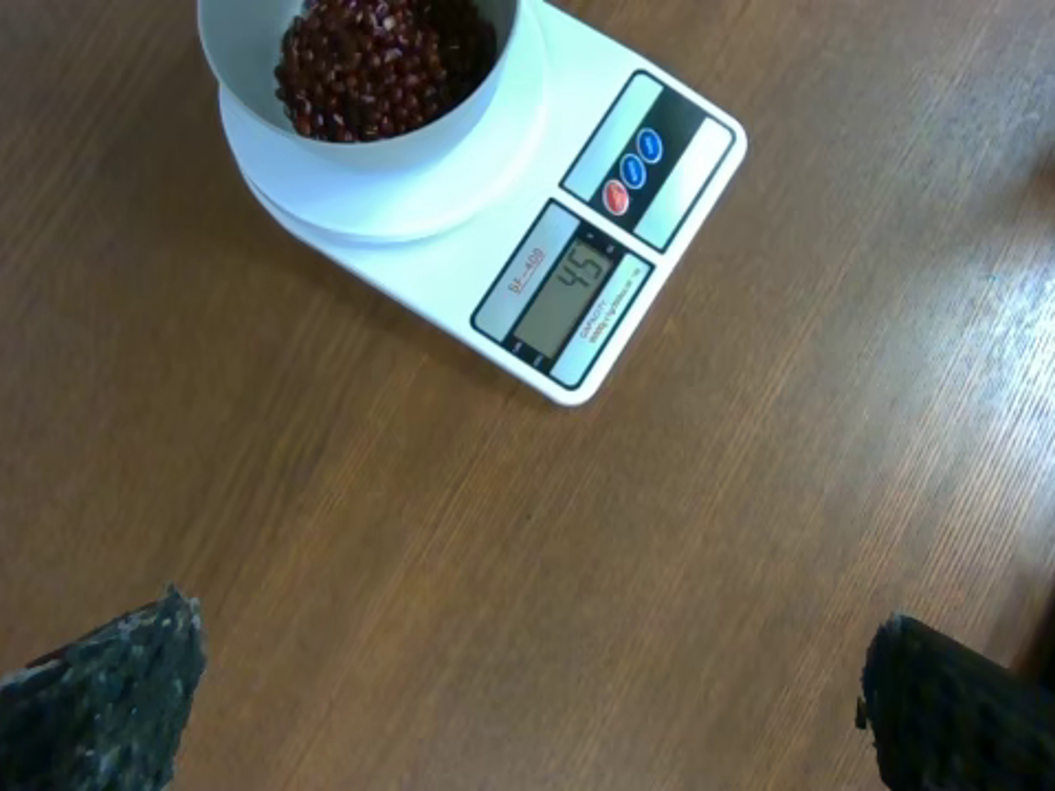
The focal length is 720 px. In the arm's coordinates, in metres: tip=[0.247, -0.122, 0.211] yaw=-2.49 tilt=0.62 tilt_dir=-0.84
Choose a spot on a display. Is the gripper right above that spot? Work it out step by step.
Display: pixel (583, 266)
Where the gripper would land: (567, 552)
Offset right in the image ≈ 0.007 m
Offset up in the image ≈ 0.124 m
Image right, in the arm's axes = (cos(yaw), sin(yaw)) = (cos(-2.49), sin(-2.49)) = (-0.795, -0.606)
Image up, in the arm's axes = (-sin(yaw), cos(yaw)) = (0.606, -0.795)
Move = offset right × image right + offset up × image up = 0.007 × (-0.795, -0.606) + 0.124 × (0.606, -0.795) = (0.070, -0.103) m
New position = tip + move = (0.247, -0.122) + (0.070, -0.103) = (0.317, -0.225) m
Length of the move = √(0.070² + (-0.103)²) = 0.125 m
Lined up (within 0.02 m)? 0.125 ≥ 0.02, so no
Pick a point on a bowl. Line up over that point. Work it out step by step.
Bowl: pixel (238, 67)
Where the gripper would land: (567, 552)
Offset right in the image ≈ -0.127 m
Offset up in the image ≈ 0.186 m
Image right, in the arm's axes = (cos(yaw), sin(yaw)) = (cos(-2.49), sin(-2.49)) = (-0.795, -0.606)
Image up, in the arm's axes = (-sin(yaw), cos(yaw)) = (0.606, -0.795)
Move = offset right × image right + offset up × image up = -0.127 × (-0.795, -0.606) + 0.186 × (0.606, -0.795) = (0.214, -0.071) m
New position = tip + move = (0.247, -0.122) + (0.214, -0.071) = (0.461, -0.193) m
Length of the move = √(0.214² + (-0.071)²) = 0.225 m
Already lined up (within 0.02 m)? 0.225 ≥ 0.02, so no
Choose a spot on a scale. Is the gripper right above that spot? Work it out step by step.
Scale: pixel (522, 238)
Where the gripper would land: (567, 552)
Offset right in the image ≈ -0.020 m
Offset up in the image ≈ 0.136 m
Image right, in the arm's axes = (cos(yaw), sin(yaw)) = (cos(-2.49), sin(-2.49)) = (-0.795, -0.606)
Image up, in the arm's axes = (-sin(yaw), cos(yaw)) = (0.606, -0.795)
Move = offset right × image right + offset up × image up = -0.020 × (-0.795, -0.606) + 0.136 × (0.606, -0.795) = (0.098, -0.096) m
New position = tip + move = (0.247, -0.122) + (0.098, -0.096) = (0.345, -0.218) m
Length of the move = √(0.098² + (-0.096)²) = 0.137 m
Lined up (within 0.02 m)? 0.137 ≥ 0.02, so no
